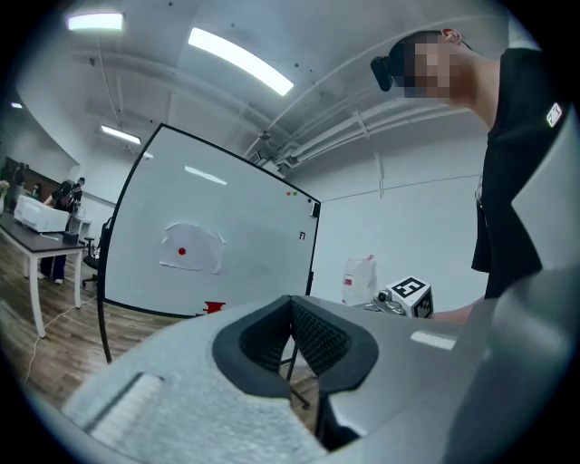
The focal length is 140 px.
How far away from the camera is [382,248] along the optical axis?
1293 millimetres

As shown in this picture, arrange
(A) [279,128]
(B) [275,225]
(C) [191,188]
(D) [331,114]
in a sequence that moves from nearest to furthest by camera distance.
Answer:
(C) [191,188] < (B) [275,225] < (D) [331,114] < (A) [279,128]

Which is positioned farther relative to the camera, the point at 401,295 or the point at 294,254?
the point at 294,254

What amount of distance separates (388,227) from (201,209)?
1671 mm

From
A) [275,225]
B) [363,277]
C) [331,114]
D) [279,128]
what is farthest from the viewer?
[279,128]

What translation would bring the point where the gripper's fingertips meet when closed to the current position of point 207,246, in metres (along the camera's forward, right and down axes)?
(0.509, -0.423, 0.027)

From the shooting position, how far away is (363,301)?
1.143 m

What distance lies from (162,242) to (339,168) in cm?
233.6

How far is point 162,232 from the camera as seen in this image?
495 mm

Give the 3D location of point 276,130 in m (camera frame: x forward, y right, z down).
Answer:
(2.316, -0.262, -1.979)

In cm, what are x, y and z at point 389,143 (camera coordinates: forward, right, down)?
(149.1, 140.2, -123.9)

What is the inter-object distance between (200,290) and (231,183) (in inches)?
23.48

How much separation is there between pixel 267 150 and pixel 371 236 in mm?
2728

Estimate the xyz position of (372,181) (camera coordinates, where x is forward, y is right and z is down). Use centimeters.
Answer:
(158.1, 107.2, -64.6)

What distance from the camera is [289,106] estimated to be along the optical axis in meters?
1.522

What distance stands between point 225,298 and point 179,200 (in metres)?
0.555

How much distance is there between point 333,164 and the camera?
216.0 cm

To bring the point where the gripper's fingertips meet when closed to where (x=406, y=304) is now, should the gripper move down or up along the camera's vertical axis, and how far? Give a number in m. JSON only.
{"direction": "down", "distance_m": 0.071}

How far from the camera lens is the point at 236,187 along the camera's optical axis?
736mm

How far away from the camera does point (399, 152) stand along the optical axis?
53.73 inches

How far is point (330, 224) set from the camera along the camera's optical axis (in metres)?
1.871

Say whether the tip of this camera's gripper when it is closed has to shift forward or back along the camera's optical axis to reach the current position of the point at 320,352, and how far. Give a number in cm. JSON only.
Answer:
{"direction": "back", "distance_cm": 3.9}

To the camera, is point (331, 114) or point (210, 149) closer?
point (210, 149)

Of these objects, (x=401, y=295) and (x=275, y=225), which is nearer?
(x=401, y=295)

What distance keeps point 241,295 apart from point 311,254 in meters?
0.599

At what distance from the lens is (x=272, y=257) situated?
0.852 m

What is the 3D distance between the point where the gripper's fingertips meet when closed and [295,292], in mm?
932
